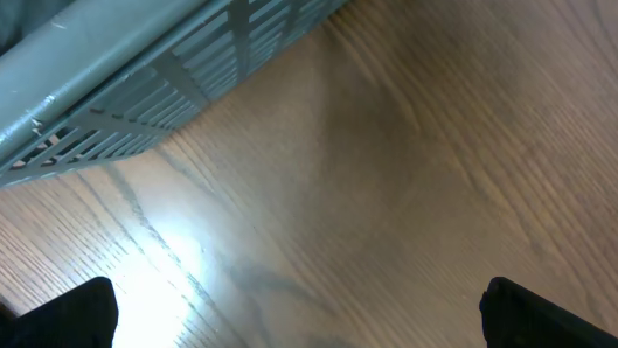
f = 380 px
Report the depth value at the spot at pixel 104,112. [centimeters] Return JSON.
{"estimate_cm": 15.4}
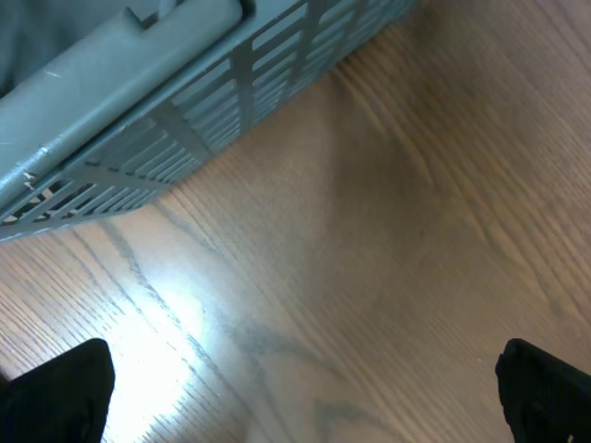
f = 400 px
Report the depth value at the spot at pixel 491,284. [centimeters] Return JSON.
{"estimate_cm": 36.9}
